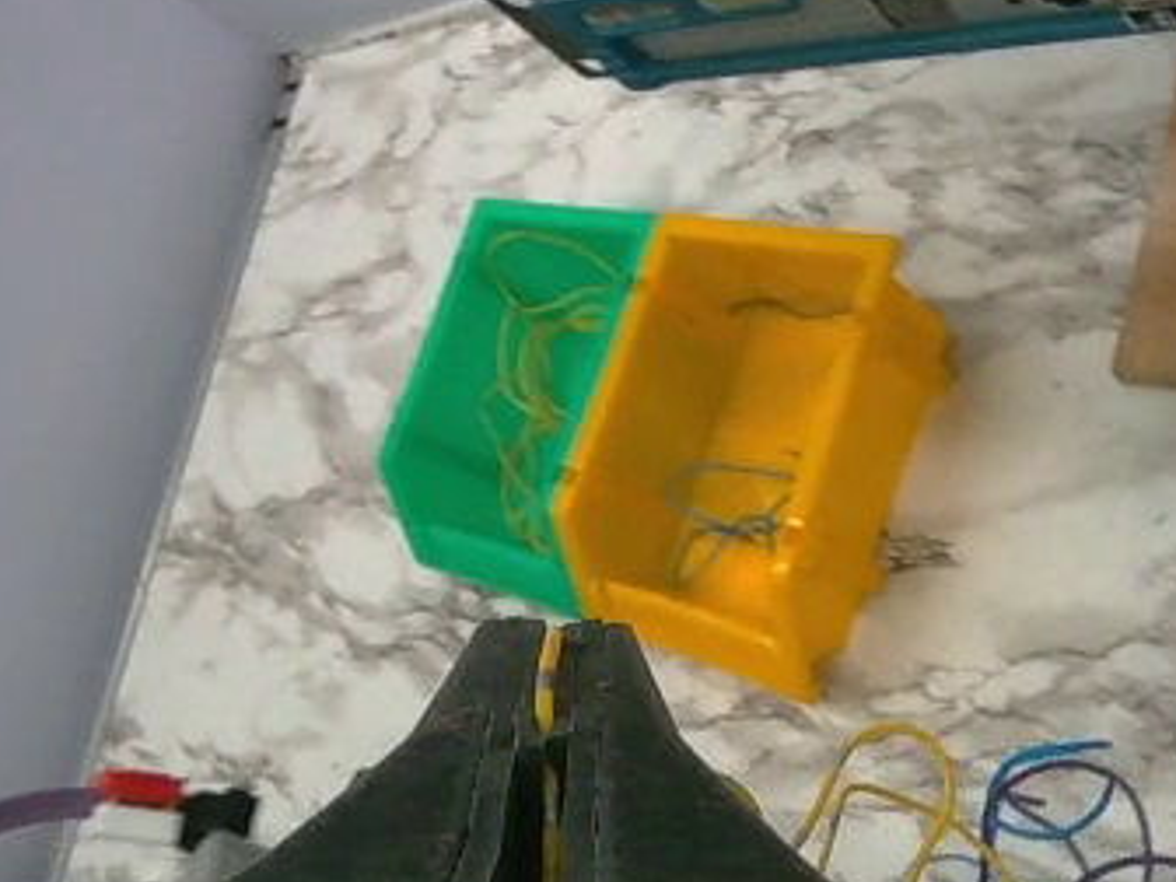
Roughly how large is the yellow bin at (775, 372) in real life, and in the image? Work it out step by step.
True size: about 18.3 cm
Edge pixels: (676, 648), (833, 232)
Size in pixels = sqrt((833 - 676)^2 + (648 - 232)^2) = 445 px
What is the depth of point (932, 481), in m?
0.573
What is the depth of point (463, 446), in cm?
69.0
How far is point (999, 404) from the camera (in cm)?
56.5
